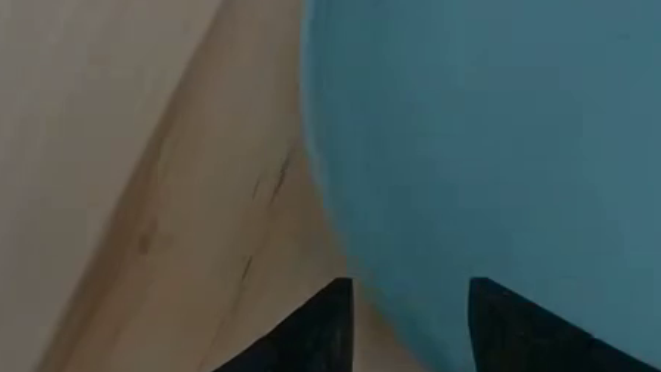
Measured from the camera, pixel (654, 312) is 5 in away.
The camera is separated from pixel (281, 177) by 4 in.
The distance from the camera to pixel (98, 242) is 4 in.
